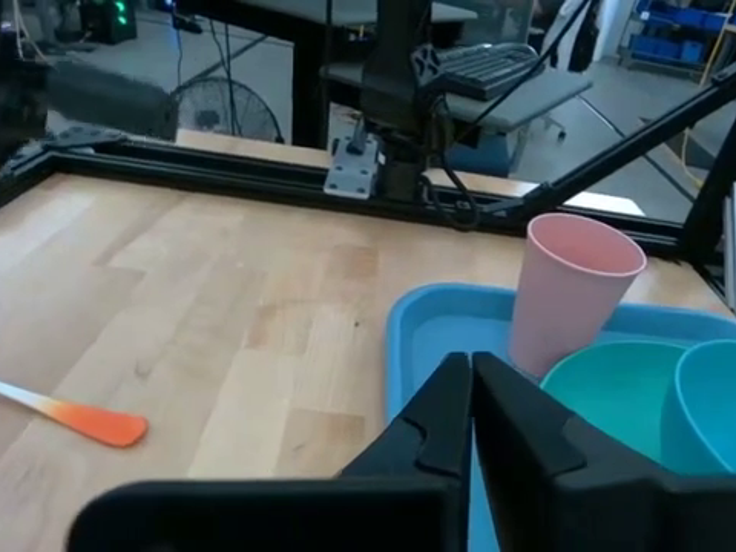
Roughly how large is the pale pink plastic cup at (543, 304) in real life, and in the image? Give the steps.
True size ~ 12.1 cm
Endpoints: (509, 353), (602, 224)
Size in the image = sqrt((602 - 509)**2 + (353 - 224)**2) = 159 px
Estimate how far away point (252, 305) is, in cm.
39.7
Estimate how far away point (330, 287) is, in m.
0.435
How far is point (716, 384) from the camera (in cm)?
31.5
